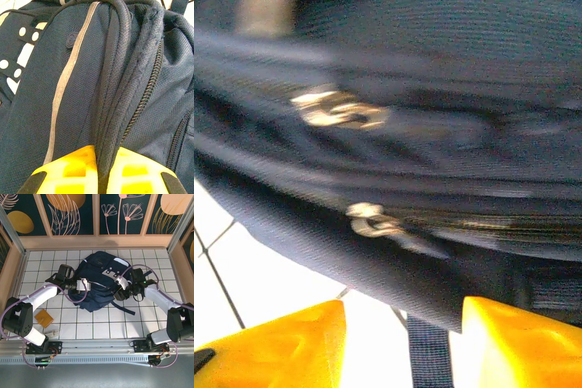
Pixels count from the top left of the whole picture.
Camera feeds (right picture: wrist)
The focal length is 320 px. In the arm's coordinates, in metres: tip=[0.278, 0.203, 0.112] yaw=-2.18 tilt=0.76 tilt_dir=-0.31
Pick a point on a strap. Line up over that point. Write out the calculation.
Strap: pixel (428, 359)
Where the gripper would land: (418, 309)
Error right in the image ~ -0.015 m, ignoring height (the point only appears right of the landing spot because of the viewpoint)
Error up in the image ~ -0.035 m
Image right, in the arm's axes = (cos(yaw), sin(yaw)) = (cos(-2.18), sin(-2.18)) = (-0.572, -0.820)
Image up, in the arm's axes = (-sin(yaw), cos(yaw)) = (0.820, -0.572)
Move = error right * image right + error up * image up = -0.015 * (-0.572, -0.820) + (-0.035) * (0.820, -0.572) = (-0.020, 0.032) m
Goal = tip + move = (0.278, 0.203) + (-0.020, 0.032) = (0.258, 0.235) m
Length of the move = sqrt((-0.020)**2 + 0.032**2) = 0.038 m
Lined up before the move (within 0.02 m)? 0.038 >= 0.02, so no
